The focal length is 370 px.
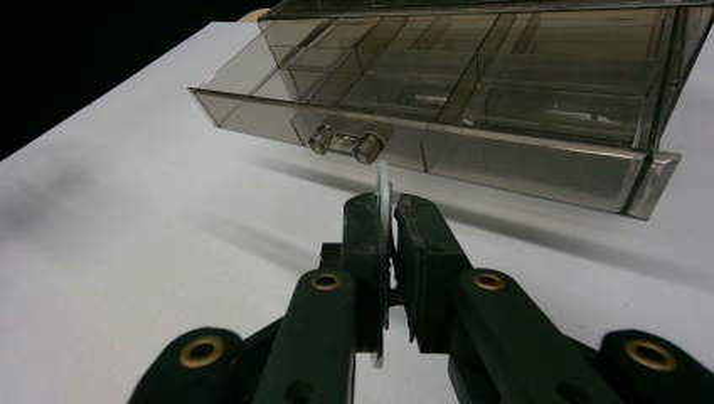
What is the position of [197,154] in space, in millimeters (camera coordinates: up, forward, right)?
(45, 349, -151)

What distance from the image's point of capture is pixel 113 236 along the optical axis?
29.6 cm

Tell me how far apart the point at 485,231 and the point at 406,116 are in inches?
4.01

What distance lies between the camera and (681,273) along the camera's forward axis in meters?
0.17

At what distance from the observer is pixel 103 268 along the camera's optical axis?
0.27 metres

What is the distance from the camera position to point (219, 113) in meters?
0.22

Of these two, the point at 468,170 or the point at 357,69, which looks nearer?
the point at 468,170

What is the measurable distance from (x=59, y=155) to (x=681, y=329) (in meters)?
0.56

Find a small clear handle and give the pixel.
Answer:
(346, 143)

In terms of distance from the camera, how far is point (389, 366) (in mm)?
175

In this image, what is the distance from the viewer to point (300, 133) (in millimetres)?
187

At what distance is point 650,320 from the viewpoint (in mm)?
160

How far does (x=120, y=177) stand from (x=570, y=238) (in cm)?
38.2

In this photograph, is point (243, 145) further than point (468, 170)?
Yes

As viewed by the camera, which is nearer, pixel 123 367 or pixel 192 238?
pixel 123 367

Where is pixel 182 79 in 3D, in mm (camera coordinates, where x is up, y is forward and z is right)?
(161, 482, -230)

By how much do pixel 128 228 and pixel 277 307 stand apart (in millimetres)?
169

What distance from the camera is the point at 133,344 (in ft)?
0.72
